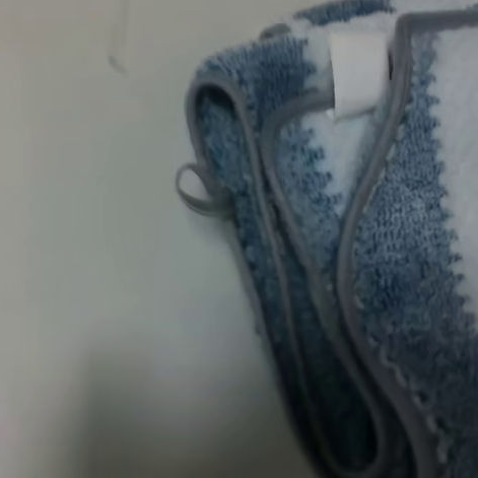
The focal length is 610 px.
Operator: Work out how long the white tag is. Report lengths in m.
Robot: 0.032 metres
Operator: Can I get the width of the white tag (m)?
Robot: 0.020 metres
